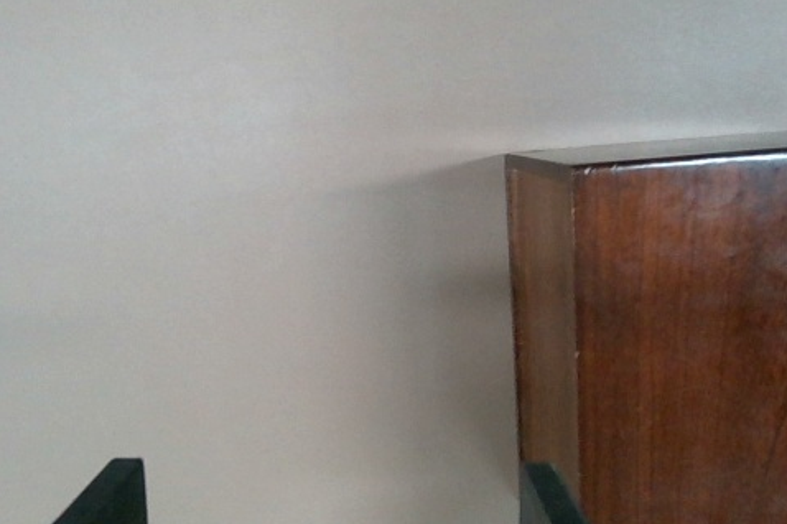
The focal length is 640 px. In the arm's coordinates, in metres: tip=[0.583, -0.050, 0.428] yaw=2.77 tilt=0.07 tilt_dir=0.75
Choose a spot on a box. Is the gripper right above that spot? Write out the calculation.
Box: pixel (730, 379)
Spot straight below the gripper: (374, 252)
Error right in the picture: about 0.222 m
Error up in the picture: about -0.051 m
Picture right, in the arm's axes = (cos(yaw), sin(yaw)) = (cos(2.77), sin(2.77)) = (-0.932, 0.363)
Picture up, in the arm's axes = (-sin(yaw), cos(yaw)) = (-0.363, -0.932)
Move = error right * picture right + error up * picture up = 0.222 * (-0.932, 0.363) + (-0.051) * (-0.363, -0.932) = (-0.188, 0.128) m
Target = tip + move = (0.583, -0.050) + (-0.188, 0.128) = (0.395, 0.078) m
Distance to move = sqrt((-0.188)^2 + 0.128^2) = 0.227 m
Lined up (within 0.02 m)? 0.227 >= 0.02, so no
